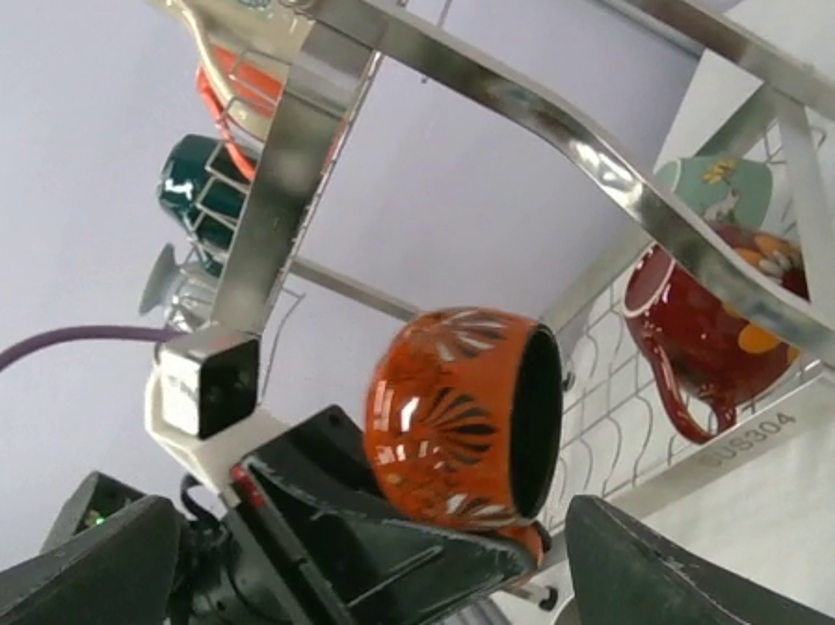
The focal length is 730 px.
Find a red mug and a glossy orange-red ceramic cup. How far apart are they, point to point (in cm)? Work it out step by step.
Red mug: at (705, 350), depth ≈ 42.8 cm
Glossy orange-red ceramic cup: at (465, 397), depth ≈ 23.7 cm
Gap across the image ≈ 16.5 cm
Depth gap = 42.8 − 23.7 = 19.1 cm
Distance = √(gap across the image² + depth gap²) = √(16.5² + 19.1²) = 25.2 cm
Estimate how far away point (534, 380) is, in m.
0.27
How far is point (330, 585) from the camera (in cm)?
30.2
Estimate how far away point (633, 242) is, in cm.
66.5
